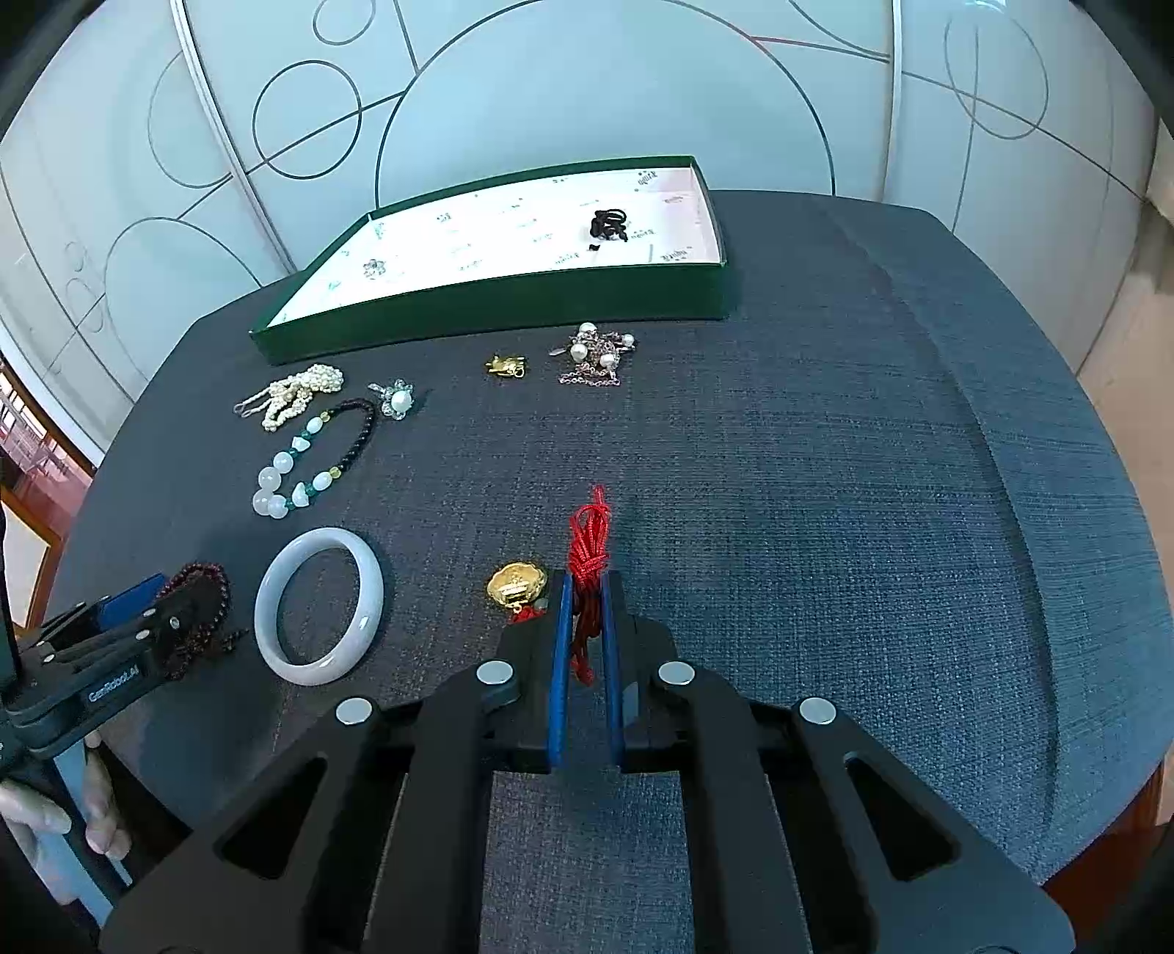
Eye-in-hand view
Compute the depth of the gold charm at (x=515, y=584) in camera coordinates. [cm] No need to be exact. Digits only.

15

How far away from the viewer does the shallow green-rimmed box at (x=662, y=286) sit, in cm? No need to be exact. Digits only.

21

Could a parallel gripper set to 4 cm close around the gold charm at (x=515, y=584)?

Yes

